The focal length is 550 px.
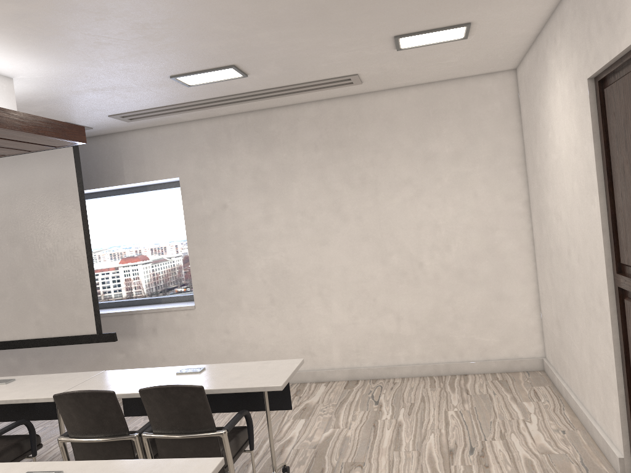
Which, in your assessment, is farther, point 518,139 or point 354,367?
point 354,367

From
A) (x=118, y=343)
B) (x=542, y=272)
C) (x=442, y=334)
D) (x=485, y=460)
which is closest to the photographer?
(x=485, y=460)

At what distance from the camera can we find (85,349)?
250 inches

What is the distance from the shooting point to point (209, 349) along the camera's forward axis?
603cm

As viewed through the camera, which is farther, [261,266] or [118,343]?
[118,343]

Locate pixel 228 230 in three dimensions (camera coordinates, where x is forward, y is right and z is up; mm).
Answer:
(5914, -937, 73)

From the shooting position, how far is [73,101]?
4594 mm

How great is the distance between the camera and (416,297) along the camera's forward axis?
5.55 meters

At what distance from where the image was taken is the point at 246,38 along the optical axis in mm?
3530

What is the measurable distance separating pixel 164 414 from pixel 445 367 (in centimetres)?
334

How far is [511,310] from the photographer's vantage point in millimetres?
5373

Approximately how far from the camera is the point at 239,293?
19.5 ft

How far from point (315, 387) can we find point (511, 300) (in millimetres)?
2154

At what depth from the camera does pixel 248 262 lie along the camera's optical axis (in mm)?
5888

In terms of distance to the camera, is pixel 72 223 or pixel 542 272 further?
pixel 72 223

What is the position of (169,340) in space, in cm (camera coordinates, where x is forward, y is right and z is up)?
(613, -163, -116)

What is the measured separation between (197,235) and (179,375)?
254cm

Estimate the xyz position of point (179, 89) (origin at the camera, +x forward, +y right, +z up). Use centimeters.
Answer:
(459, -114, 124)

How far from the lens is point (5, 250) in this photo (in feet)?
18.9

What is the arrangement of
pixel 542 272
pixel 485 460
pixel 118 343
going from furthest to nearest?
1. pixel 118 343
2. pixel 542 272
3. pixel 485 460

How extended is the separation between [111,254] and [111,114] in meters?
2.10

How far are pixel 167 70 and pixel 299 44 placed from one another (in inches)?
39.9

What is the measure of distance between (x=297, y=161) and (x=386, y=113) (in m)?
1.04
